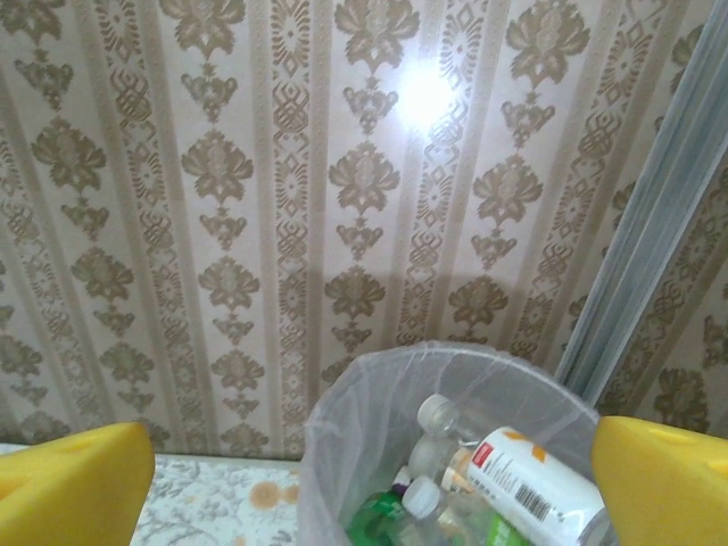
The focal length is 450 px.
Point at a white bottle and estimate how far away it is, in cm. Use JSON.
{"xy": [547, 499], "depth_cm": 34.3}
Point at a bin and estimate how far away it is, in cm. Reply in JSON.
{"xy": [362, 431], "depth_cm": 40.5}
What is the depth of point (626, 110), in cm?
39.4
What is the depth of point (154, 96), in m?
0.390
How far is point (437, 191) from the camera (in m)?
0.438
